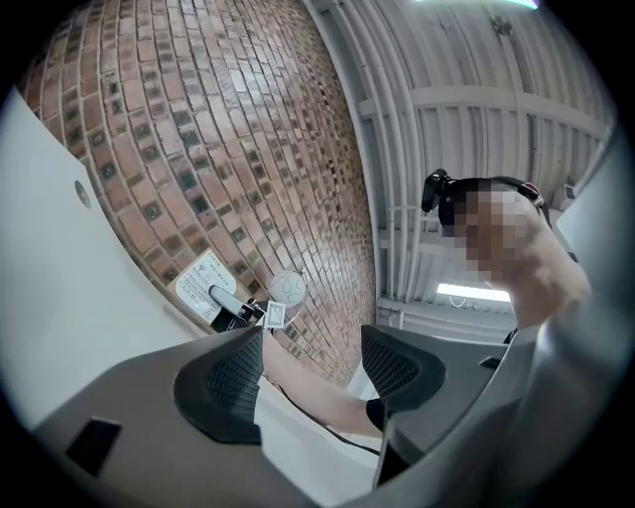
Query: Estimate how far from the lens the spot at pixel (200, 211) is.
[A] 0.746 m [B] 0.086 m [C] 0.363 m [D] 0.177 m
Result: [C]
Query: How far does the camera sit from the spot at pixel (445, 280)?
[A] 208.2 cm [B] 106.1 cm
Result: [A]
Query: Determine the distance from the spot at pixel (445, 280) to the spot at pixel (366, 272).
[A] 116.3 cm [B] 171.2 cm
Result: [B]
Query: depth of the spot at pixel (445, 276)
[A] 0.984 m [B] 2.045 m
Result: [B]
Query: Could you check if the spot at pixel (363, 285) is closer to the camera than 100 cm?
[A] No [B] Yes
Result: [A]
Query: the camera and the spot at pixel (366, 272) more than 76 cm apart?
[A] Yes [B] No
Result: [A]
